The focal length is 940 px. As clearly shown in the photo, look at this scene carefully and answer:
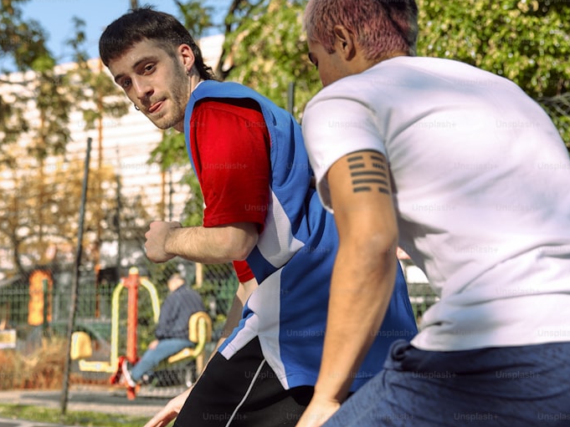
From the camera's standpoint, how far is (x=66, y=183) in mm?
23686

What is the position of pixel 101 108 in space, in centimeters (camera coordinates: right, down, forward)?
(-321, -185, 1657)

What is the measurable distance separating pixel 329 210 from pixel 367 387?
0.35 metres

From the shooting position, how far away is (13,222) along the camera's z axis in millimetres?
22908

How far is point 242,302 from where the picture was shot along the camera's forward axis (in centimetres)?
316

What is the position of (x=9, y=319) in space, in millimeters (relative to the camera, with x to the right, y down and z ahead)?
(-4106, 1586, 14103)

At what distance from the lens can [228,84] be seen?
9.12ft

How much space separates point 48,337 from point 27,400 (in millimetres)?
1668

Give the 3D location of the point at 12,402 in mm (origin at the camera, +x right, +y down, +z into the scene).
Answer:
(-3622, 2512, 12543)

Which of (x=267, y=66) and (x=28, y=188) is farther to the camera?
(x=28, y=188)

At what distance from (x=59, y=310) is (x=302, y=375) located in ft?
41.4

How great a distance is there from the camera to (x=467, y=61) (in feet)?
32.6

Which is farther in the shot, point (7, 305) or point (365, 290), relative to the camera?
point (7, 305)

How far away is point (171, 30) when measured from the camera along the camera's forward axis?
3.12 metres

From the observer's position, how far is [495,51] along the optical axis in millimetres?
9861

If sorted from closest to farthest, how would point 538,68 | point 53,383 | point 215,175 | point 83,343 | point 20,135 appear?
point 215,175 → point 538,68 → point 83,343 → point 53,383 → point 20,135

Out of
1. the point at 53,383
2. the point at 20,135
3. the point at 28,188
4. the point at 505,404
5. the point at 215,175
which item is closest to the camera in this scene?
the point at 505,404

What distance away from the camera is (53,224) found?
2334 cm

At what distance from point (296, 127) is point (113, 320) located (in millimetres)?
9723

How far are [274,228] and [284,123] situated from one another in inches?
12.9

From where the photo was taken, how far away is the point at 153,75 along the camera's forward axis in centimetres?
307

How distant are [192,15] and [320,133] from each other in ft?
48.0

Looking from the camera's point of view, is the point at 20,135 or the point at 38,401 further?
the point at 20,135
